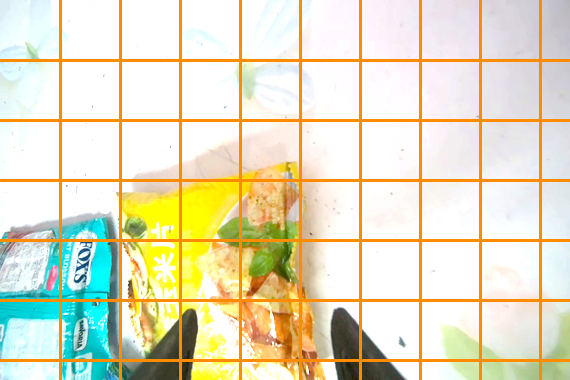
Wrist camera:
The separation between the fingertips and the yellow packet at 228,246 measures 3.9 centimetres.
